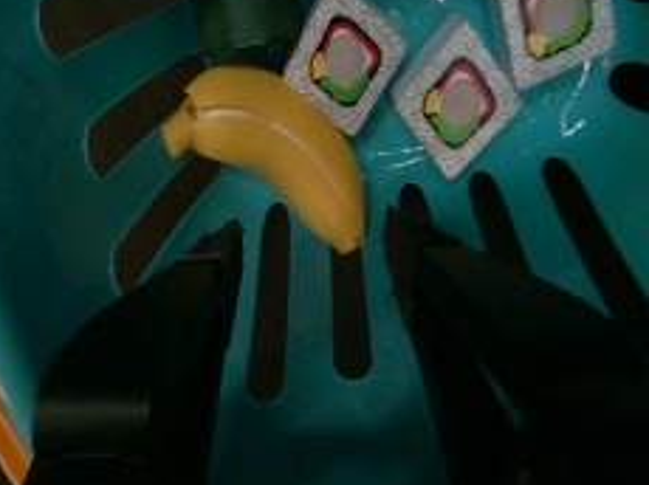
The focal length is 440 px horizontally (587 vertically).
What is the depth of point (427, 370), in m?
0.114
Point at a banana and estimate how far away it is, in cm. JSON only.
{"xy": [272, 148], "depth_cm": 18.8}
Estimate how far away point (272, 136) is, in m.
0.186
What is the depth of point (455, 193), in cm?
21.1
